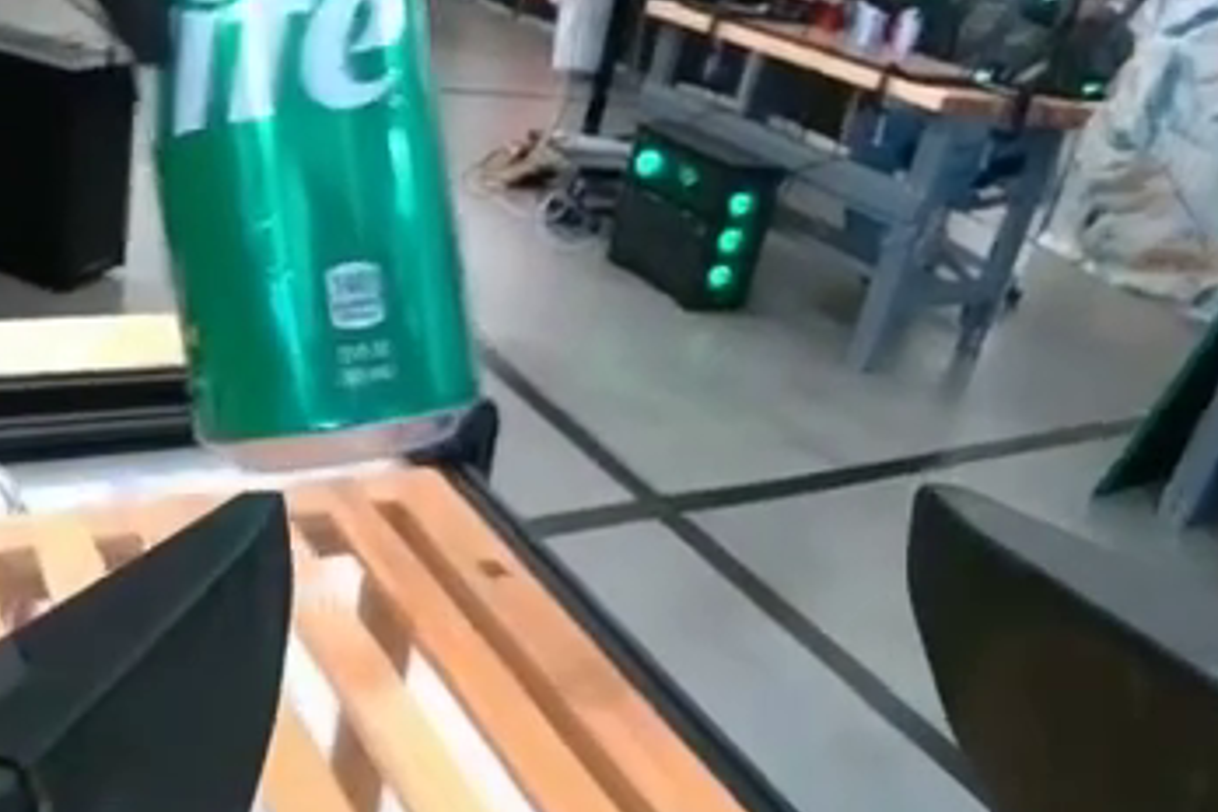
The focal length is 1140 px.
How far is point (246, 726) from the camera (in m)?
0.093
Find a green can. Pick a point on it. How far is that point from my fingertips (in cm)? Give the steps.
Where the fingertips would meet: at (588, 555), depth ≈ 10.9 cm
Green can: at (302, 162), depth ≈ 23.4 cm
Forward = object depth - fingertip depth = 23.4 - 10.9 = 12.5 cm
Right of the fingertips ≈ -4.7 cm
Down from the fingertips ≈ -5.9 cm
Total distance = sqrt(forward^2 + right^2 + down^2) = sqrt(12.5^2 + (-4.7)^2 + (-5.9)^2) = 14.6 cm
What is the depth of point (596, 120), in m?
4.897
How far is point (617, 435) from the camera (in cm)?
275.5
